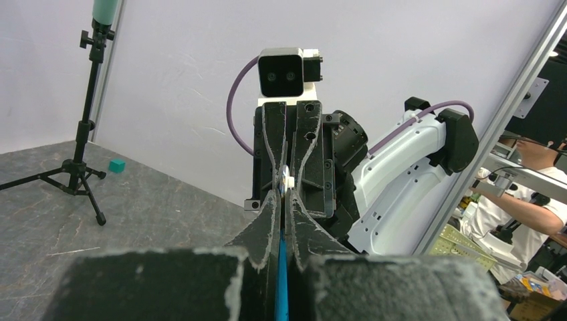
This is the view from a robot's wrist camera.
the depth at the surface at (134, 112)?
(1) 82.0 cm (2) 43.2 cm
-> 1
Distance of the surface at (23, 86) relative to the surface at (527, 131)?
(1) 264.6 cm (2) 124.9 cm
-> 2
What's the depth to the surface at (267, 71)?
(1) 27.1 cm (2) 40.3 cm
-> 1
How far away from the viewer does the surface at (23, 86) sit?
(1) 19.5 cm (2) 62.4 cm (3) 34.9 cm
-> 2
